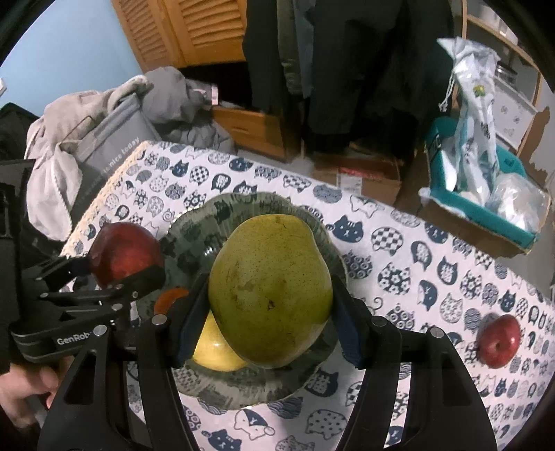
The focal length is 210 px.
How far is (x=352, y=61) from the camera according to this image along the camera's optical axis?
0.285 metres

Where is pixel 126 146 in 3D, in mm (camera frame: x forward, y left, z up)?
(419, 349, 193)

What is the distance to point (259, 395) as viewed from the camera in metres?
0.179

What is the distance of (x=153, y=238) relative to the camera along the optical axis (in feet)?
0.549

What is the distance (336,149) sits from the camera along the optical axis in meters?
0.669

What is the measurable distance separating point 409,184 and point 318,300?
1.743 ft

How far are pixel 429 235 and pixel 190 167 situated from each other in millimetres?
394

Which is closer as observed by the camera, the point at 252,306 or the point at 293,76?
the point at 252,306

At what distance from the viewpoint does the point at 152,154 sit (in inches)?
15.97

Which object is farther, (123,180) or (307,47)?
(123,180)

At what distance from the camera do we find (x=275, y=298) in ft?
0.251

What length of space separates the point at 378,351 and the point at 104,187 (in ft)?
1.786

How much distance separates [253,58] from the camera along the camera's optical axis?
40.8 cm

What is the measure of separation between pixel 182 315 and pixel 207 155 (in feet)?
1.109

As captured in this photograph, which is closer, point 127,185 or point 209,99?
point 127,185

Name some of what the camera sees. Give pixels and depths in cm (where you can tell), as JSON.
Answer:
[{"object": "grey bag", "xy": [104, 138], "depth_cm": 36.0}, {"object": "small red apple", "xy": [498, 341]}, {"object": "yellow-green pear", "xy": [271, 291], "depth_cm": 7.7}, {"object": "orange fruit", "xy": [170, 297]}]

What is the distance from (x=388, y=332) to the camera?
6.1 centimetres

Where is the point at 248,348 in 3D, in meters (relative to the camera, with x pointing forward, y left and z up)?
(0.080, 0.008, -0.053)
